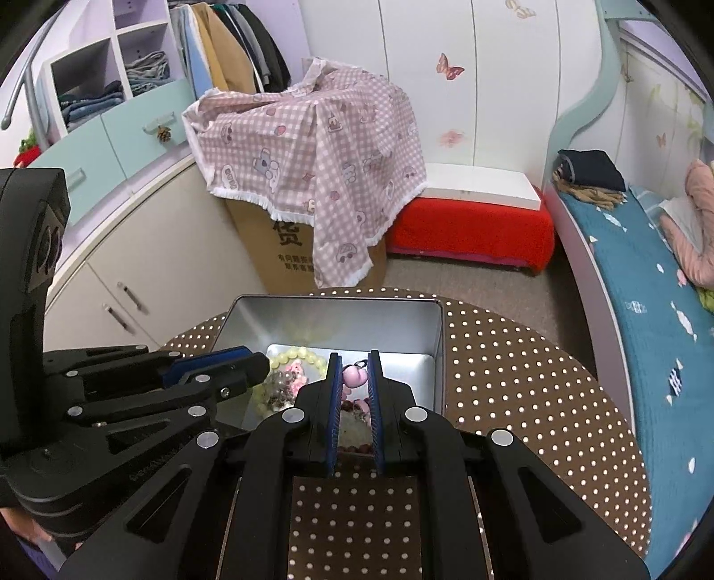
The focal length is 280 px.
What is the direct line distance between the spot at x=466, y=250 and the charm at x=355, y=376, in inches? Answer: 45.3
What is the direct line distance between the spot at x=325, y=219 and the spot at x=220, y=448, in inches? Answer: 24.1
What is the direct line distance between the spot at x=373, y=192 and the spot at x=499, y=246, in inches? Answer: 24.9
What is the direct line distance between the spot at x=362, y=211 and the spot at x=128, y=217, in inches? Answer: 25.6
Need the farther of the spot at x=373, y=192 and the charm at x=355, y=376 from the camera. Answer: spot at x=373, y=192
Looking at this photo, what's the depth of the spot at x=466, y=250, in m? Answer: 1.131
